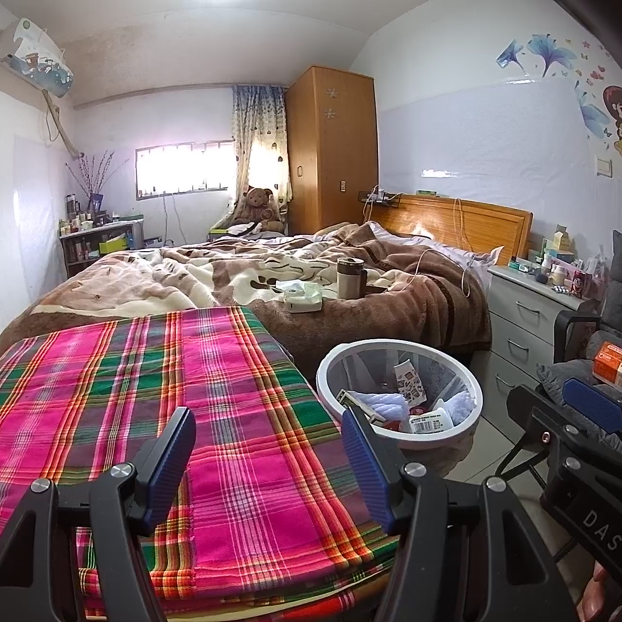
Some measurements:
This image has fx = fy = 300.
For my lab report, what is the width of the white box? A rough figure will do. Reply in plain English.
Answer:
Somewhere near 11 cm.
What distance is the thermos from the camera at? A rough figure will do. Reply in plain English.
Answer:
Roughly 86 cm from the viewpoint.
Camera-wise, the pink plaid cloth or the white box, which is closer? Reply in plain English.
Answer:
Looks like the pink plaid cloth.
